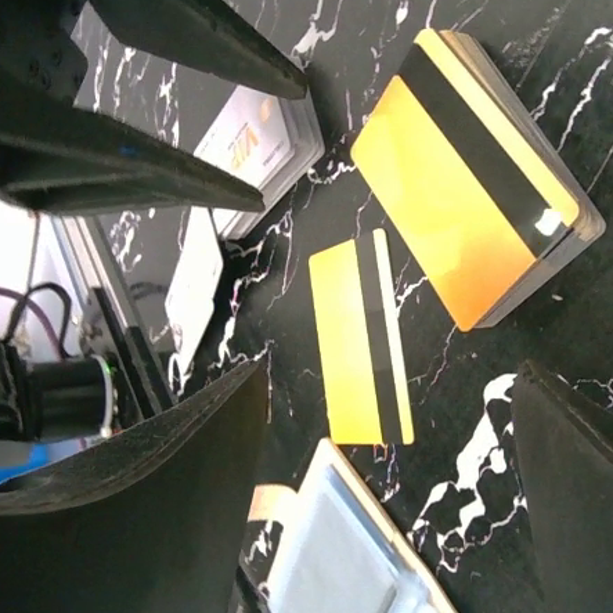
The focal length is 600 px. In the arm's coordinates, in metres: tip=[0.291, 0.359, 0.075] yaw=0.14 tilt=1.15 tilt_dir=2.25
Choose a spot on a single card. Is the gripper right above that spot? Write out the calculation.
Single card: at (361, 338)
Where the gripper would land: (532, 358)
Offset right in the picture ~ -0.084 m
Offset up in the picture ~ 0.004 m
Picture right, in the arm's axes = (cos(yaw), sin(yaw)) = (cos(0.14), sin(0.14)) = (0.990, 0.140)
Picture up, in the arm's axes = (-sin(yaw), cos(yaw)) = (-0.140, 0.990)
Move = offset right * picture right + offset up * picture up = -0.084 * (0.990, 0.140) + 0.004 * (-0.140, 0.990) = (-0.084, -0.008) m
New position = tip + move = (0.291, 0.359) + (-0.084, -0.008) = (0.207, 0.351) m
Distance to move = sqrt((-0.084)**2 + (-0.008)**2) = 0.084 m
Lined up (within 0.02 m)? 0.084 >= 0.02, so no
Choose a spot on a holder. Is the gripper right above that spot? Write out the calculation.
Holder: at (348, 552)
Where the gripper would land: (532, 358)
Offset right in the picture ~ -0.085 m
Offset up in the picture ~ -0.083 m
Picture right, in the arm's axes = (cos(yaw), sin(yaw)) = (cos(0.14), sin(0.14)) = (0.990, 0.140)
Picture up, in the arm's axes = (-sin(yaw), cos(yaw)) = (-0.140, 0.990)
Move = offset right * picture right + offset up * picture up = -0.085 * (0.990, 0.140) + (-0.083) * (-0.140, 0.990) = (-0.073, -0.094) m
New position = tip + move = (0.291, 0.359) + (-0.073, -0.094) = (0.218, 0.265) m
Distance to move = sqrt((-0.073)**2 + (-0.094)**2) = 0.119 m
Lined up (within 0.02 m)? 0.119 >= 0.02, so no
